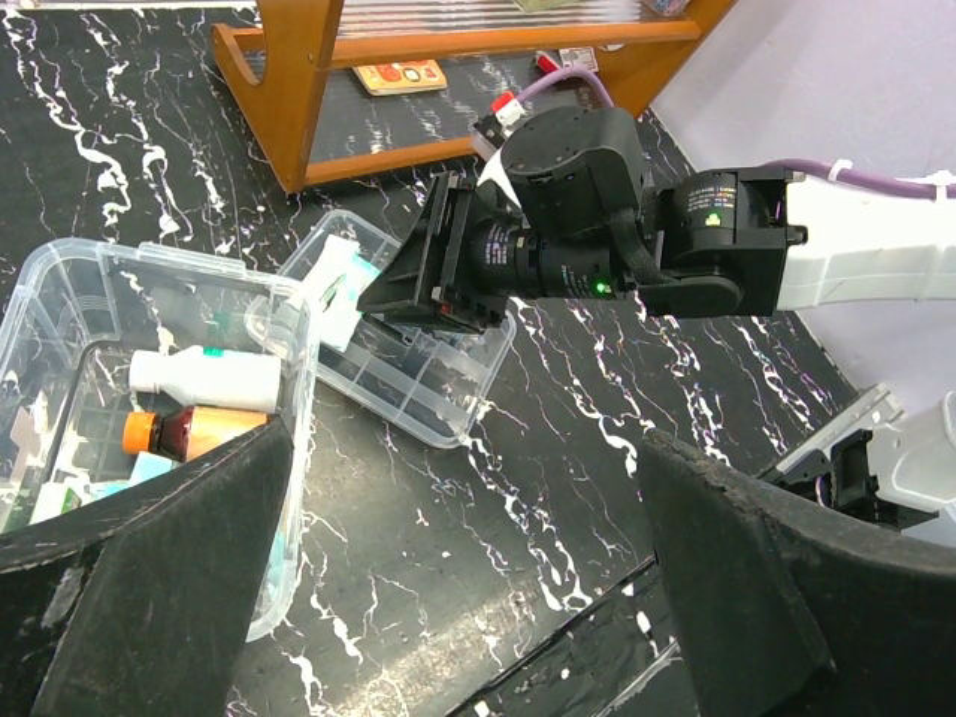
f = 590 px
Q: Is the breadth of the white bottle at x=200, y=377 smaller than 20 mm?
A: No
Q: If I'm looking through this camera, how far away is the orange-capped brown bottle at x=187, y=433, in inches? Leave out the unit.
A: 15.3
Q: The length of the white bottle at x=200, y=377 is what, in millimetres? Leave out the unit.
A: 100
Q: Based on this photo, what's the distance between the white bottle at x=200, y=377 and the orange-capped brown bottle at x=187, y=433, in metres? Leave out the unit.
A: 0.042
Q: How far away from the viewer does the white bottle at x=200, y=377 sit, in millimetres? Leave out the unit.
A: 407
